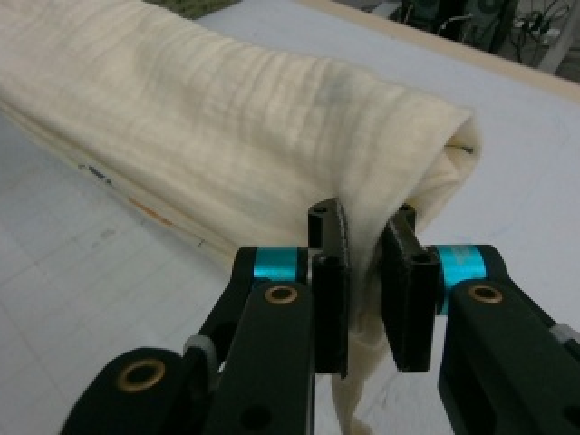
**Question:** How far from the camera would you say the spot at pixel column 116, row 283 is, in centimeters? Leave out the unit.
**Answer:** 23.0

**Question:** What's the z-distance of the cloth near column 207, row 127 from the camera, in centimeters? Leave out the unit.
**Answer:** 13.7

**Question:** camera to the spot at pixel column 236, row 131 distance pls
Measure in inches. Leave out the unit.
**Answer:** 5.1

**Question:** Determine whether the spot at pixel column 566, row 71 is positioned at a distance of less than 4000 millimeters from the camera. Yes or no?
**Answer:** Yes

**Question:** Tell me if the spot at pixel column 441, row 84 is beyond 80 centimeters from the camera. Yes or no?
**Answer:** No

